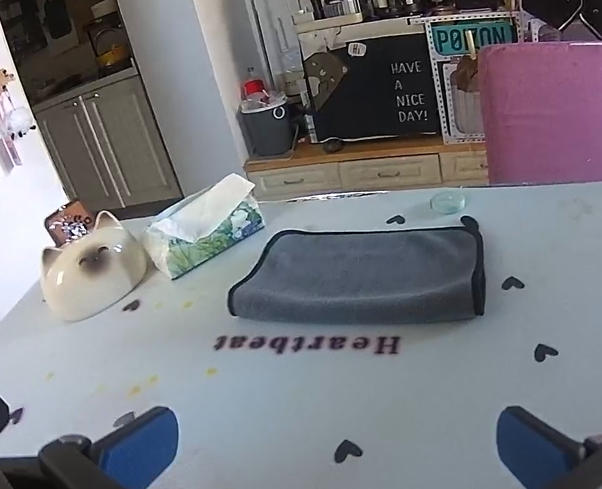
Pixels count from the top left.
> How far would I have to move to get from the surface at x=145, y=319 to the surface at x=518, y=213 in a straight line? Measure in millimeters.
Roughly 550 mm.
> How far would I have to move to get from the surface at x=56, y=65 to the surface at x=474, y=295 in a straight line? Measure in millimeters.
Roughly 3413 mm.
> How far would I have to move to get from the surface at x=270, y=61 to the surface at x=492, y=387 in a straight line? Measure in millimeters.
Roughly 2576 mm.
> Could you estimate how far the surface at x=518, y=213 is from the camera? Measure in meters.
Roughly 0.660 m.
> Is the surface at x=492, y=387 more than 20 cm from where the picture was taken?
Yes.
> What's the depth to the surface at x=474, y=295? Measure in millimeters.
Roughly 486 mm.
